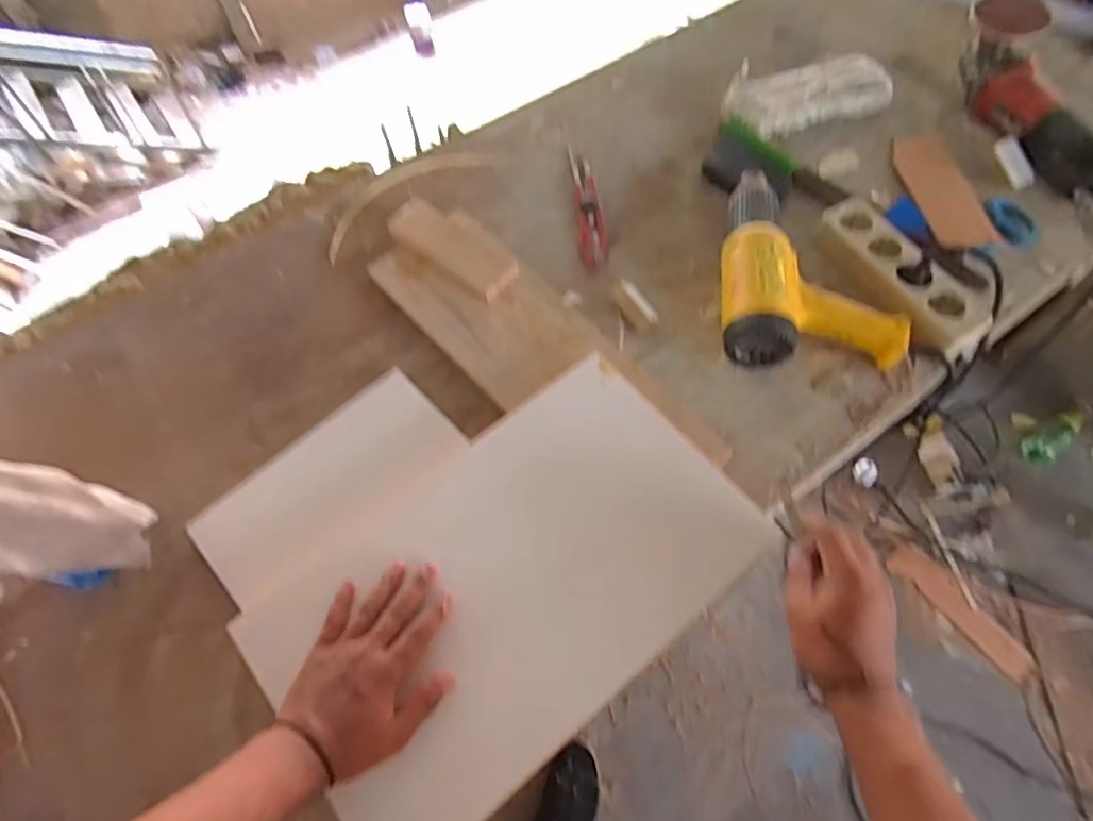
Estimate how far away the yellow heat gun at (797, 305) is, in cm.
67.6
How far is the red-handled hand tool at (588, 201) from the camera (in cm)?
75.2
